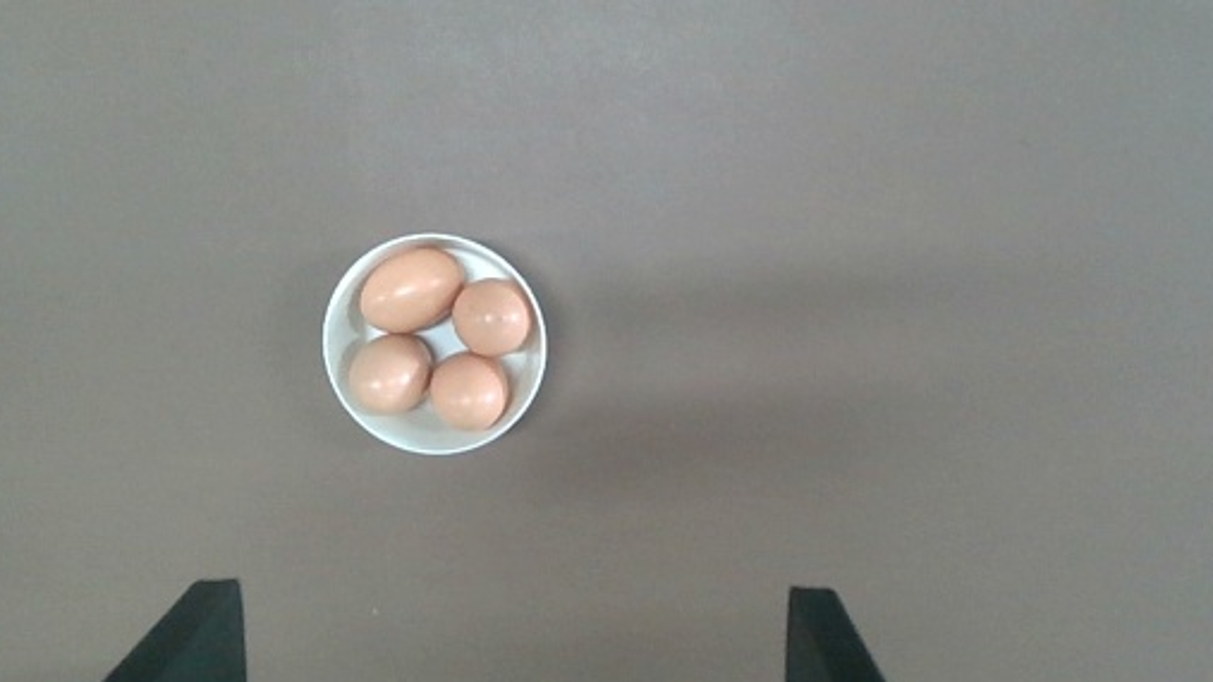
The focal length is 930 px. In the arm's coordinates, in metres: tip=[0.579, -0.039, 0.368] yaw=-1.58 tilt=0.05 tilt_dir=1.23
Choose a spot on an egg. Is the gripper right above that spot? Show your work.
Egg: at (412, 290)
Where the gripper would land: (587, 310)
Gap right in the image: about -0.092 m
Gap up in the image: about 0.016 m
Image right, in the arm's axes = (cos(yaw), sin(yaw)) = (cos(-1.58), sin(-1.58)) = (-0.009, -1.000)
Image up, in the arm's axes = (-sin(yaw), cos(yaw)) = (1.000, -0.009)
Move = gap right * image right + gap up * image up = -0.092 * (-0.009, -1.000) + 0.016 * (1.000, -0.009) = (0.017, 0.092) m
New position = tip + move = (0.579, -0.039) + (0.017, 0.092) = (0.596, 0.053) m
Length of the move = sqrt(0.017^2 + 0.092^2) = 0.094 m
Lined up (within 0.02 m)? 0.094 >= 0.02, so no
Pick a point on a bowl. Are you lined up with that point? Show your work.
Bowl: at (422, 434)
Where the gripper would land: (587, 310)
Gap right in the image: about -0.089 m
Gap up in the image: about -0.062 m
Image right, in the arm's axes = (cos(yaw), sin(yaw)) = (cos(-1.58), sin(-1.58)) = (-0.009, -1.000)
Image up, in the arm's axes = (-sin(yaw), cos(yaw)) = (1.000, -0.009)
Move = gap right * image right + gap up * image up = -0.089 * (-0.009, -1.000) + (-0.062) * (1.000, -0.009) = (-0.061, 0.090) m
New position = tip + move = (0.579, -0.039) + (-0.061, 0.090) = (0.518, 0.051) m
Length of the move = sqrt((-0.061)^2 + 0.090^2) = 0.109 m
Lined up (within 0.02 m)? 0.109 >= 0.02, so no
